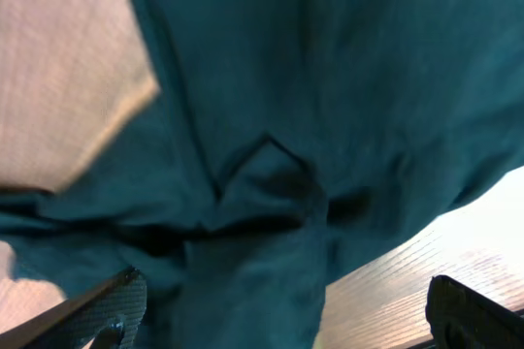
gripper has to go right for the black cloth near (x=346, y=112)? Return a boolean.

true

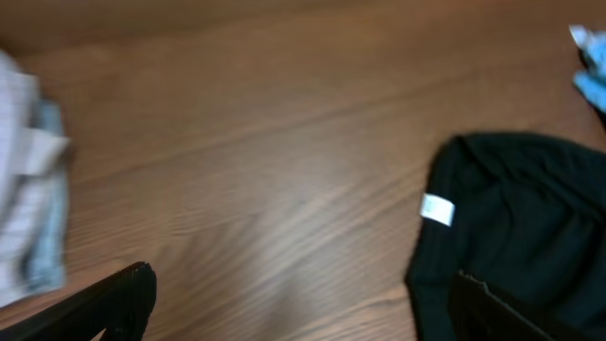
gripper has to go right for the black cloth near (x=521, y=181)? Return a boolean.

true

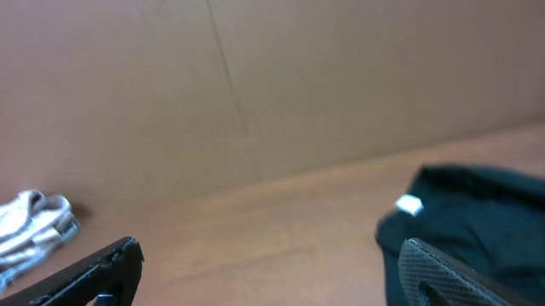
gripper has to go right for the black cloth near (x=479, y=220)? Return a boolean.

true

